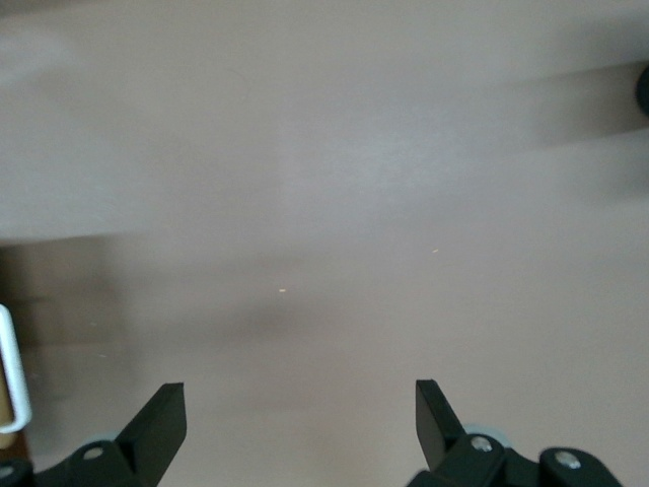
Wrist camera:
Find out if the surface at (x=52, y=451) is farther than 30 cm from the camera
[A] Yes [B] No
[A]
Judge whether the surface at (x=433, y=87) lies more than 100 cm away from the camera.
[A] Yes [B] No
[B]
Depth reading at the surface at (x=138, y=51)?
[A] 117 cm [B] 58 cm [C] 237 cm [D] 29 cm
[B]
